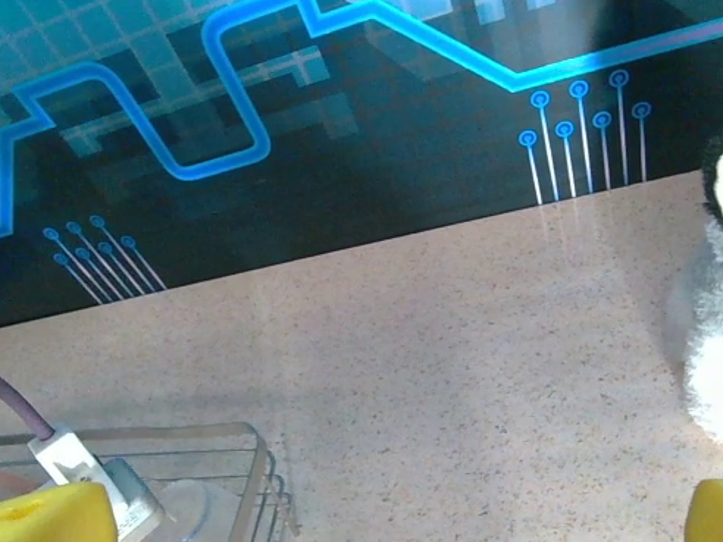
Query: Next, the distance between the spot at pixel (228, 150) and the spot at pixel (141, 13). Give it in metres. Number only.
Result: 0.151
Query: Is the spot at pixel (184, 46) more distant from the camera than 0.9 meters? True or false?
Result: false
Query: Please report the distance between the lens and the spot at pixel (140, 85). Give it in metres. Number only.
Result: 0.597
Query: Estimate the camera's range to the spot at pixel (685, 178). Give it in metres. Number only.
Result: 0.584
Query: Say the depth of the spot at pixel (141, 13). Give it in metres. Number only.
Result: 0.548
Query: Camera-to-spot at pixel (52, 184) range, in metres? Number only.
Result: 0.694
